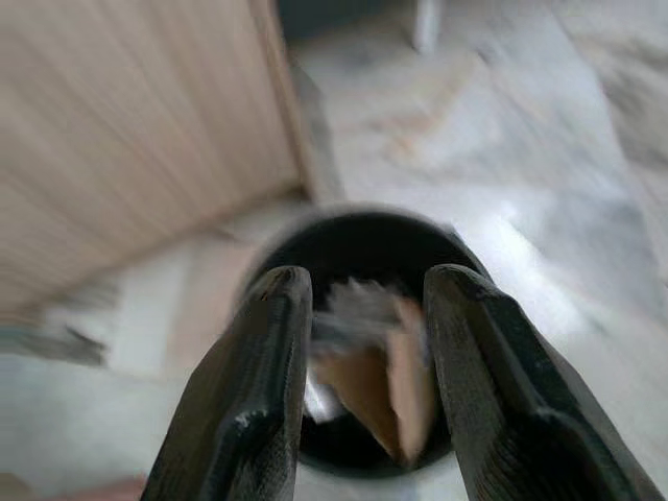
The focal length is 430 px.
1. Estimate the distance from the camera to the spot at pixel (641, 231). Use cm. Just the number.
77
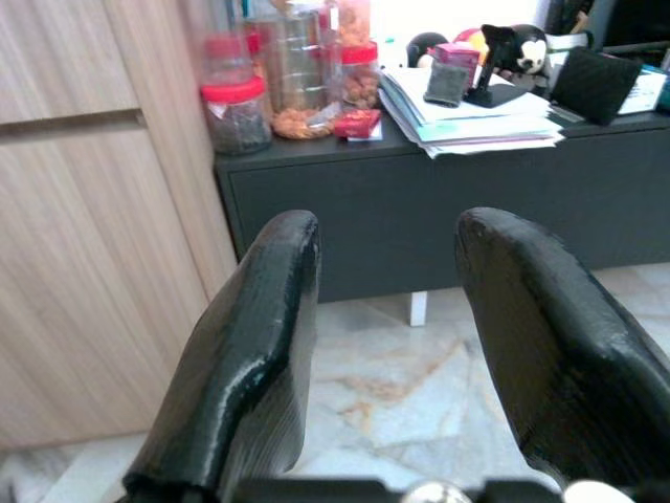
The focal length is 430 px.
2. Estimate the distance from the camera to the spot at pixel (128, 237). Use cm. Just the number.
57
